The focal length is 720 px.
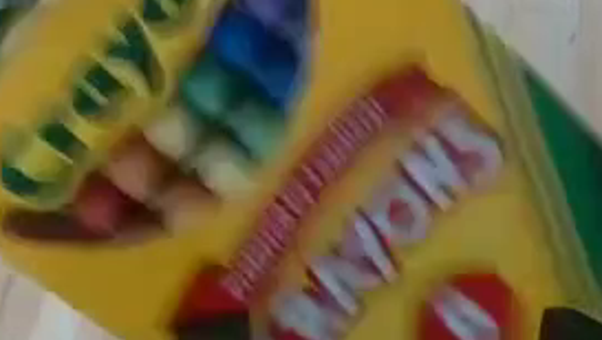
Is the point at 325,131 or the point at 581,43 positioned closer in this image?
the point at 325,131

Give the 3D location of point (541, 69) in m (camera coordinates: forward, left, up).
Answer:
(0.143, -0.048, 0.020)

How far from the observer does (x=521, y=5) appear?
0.510 ft

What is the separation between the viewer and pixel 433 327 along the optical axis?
103 millimetres

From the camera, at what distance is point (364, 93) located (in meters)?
0.097

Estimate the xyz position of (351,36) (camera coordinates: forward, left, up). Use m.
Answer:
(0.096, -0.007, 0.018)

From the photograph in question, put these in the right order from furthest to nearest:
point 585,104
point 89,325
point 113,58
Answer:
point 89,325 > point 585,104 > point 113,58

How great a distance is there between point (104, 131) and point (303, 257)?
0.103 feet

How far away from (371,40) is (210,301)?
42mm

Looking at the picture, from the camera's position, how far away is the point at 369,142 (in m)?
0.098

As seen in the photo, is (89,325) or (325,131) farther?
(89,325)

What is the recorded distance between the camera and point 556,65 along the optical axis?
142 mm

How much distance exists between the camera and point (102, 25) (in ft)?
0.300

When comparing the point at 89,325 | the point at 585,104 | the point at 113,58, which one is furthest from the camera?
the point at 89,325

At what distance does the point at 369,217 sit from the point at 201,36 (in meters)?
0.033

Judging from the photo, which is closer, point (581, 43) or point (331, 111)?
point (331, 111)

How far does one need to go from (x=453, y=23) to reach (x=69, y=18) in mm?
50

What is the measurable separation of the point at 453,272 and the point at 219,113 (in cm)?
4.0

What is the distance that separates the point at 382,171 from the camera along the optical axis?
99 millimetres

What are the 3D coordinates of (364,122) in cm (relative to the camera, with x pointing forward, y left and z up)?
(9.8, -0.9, 0.6)

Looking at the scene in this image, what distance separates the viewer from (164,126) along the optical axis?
0.312 feet

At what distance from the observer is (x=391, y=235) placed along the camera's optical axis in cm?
10.0
